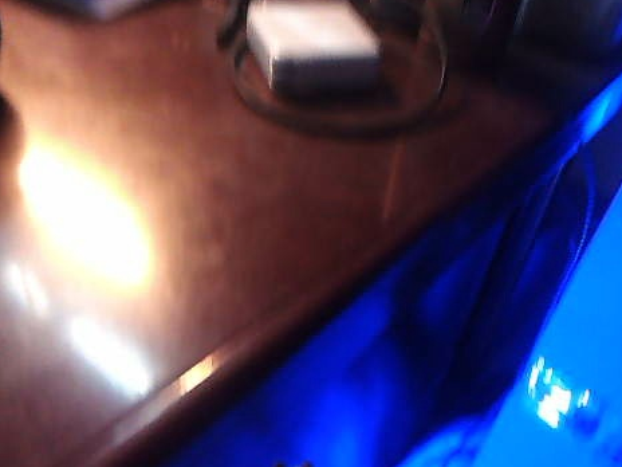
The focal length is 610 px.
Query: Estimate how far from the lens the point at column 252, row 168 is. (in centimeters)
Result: ~34.2 cm
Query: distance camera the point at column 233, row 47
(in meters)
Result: ~0.463 m
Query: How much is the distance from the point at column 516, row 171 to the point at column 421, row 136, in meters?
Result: ~0.066 m
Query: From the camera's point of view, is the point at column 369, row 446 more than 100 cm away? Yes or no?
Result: no
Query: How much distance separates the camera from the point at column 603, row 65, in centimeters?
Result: ~52.1 cm
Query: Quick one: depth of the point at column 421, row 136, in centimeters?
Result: ~39.1 cm
